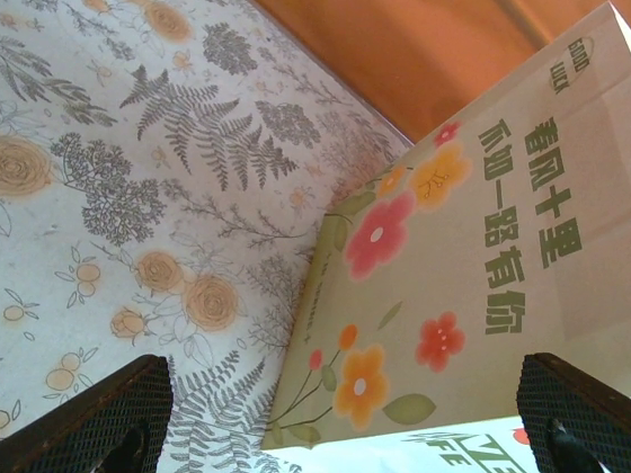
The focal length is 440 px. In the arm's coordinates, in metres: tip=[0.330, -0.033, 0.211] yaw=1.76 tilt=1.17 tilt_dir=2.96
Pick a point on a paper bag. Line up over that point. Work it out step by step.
Paper bag: pixel (533, 228)
Spot straight below the gripper: (92, 450)
Error right in the image ≈ 0.107 m
Error up in the image ≈ 0.080 m
Image right, in the arm's axes = (cos(yaw), sin(yaw)) = (cos(1.76), sin(1.76)) = (-0.188, 0.982)
Image up, in the arm's axes = (-sin(yaw), cos(yaw)) = (-0.982, -0.188)
Move = error right * image right + error up * image up = 0.107 * (-0.188, 0.982) + 0.080 * (-0.982, -0.188) = (-0.099, 0.090) m
Goal = tip + move = (0.330, -0.033) + (-0.099, 0.090) = (0.231, 0.057) m
Length of the move = sqrt((-0.099)^2 + 0.090^2) = 0.134 m
Lined up already (within 0.02 m)? 0.134 >= 0.02, so no
